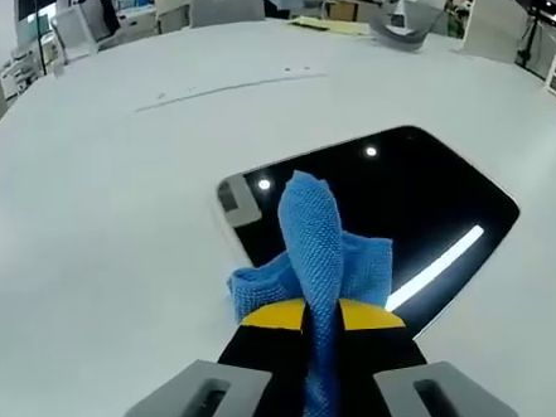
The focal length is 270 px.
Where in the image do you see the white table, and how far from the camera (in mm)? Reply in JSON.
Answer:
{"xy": [87, 214], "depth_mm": 184}

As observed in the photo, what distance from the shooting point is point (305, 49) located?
48.7 cm

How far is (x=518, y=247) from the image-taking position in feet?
0.50

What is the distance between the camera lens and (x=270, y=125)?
0.27m

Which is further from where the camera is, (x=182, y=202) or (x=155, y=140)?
(x=155, y=140)

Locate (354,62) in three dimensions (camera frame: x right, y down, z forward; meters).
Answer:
(0.142, -0.279, 0.440)

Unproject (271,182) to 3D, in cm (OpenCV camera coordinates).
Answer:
(-0.5, -2.0, 20.3)

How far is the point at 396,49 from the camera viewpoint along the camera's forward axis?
1.883 ft

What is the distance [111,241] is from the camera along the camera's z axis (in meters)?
0.17

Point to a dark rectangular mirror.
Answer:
(402, 207)

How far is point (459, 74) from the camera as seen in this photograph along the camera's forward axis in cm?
47.6

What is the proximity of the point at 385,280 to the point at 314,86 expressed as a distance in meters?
0.30

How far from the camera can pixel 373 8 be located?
3.37m

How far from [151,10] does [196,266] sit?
275.2cm

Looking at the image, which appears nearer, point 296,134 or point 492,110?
point 296,134

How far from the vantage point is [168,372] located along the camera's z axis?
11.4cm

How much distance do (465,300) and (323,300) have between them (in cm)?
10.6

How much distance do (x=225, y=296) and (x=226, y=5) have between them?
1608 mm

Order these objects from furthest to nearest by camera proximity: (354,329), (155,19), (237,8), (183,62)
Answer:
1. (155,19)
2. (237,8)
3. (183,62)
4. (354,329)

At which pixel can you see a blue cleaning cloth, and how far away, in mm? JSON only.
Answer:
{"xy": [313, 253], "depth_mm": 119}
